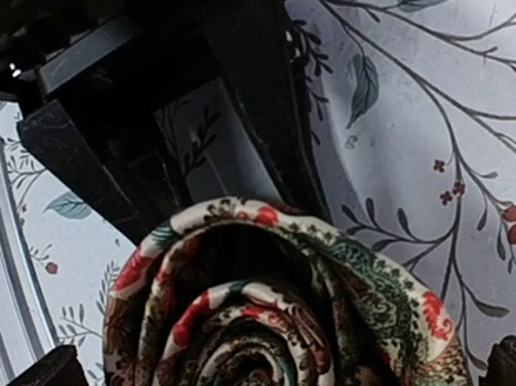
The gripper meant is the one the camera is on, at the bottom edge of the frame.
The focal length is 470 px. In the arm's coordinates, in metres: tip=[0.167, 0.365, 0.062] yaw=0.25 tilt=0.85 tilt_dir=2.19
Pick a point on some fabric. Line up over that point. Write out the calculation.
Fabric: at (253, 319)
Spot straight below the gripper: (287, 373)
Gap right in the picture ≈ -0.006 m
Gap up in the picture ≈ 0.013 m
Picture right, in the arm's axes = (cos(yaw), sin(yaw)) = (cos(0.25), sin(0.25)) = (0.969, 0.247)
Picture up, in the arm's axes = (-sin(yaw), cos(yaw)) = (-0.247, 0.969)
Move = gap right · picture right + gap up · picture up = -0.006 · (0.969, 0.247) + 0.013 · (-0.247, 0.969) = (-0.009, 0.011) m
Target = tip + move = (0.167, 0.365) + (-0.009, 0.011) = (0.158, 0.376) m
Length of the move = √((-0.009)² + 0.011²) = 0.014 m
Lined up before the move (within 0.02 m)? 0.014 < 0.02, so yes
